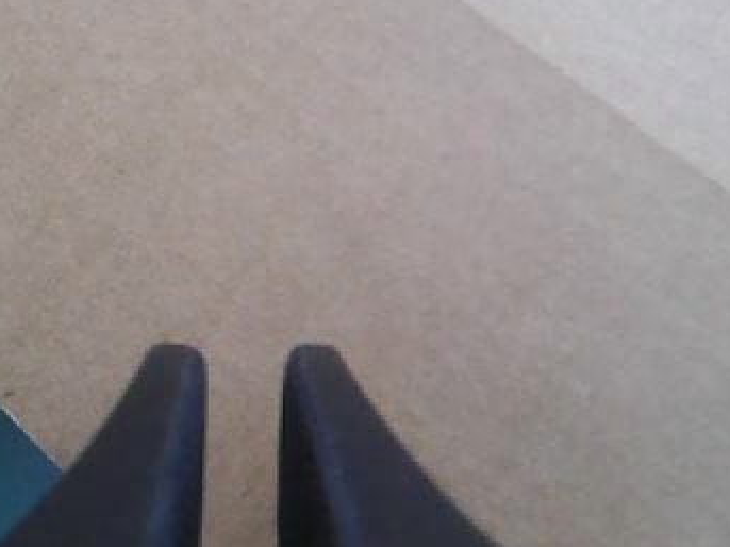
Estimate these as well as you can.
end effector aim correction toward the brown board at (192, 45) (inches) = left 0.3 and up 1.2
fingertip approach offset of the brown board at (192, 45) (inches) = 2.0
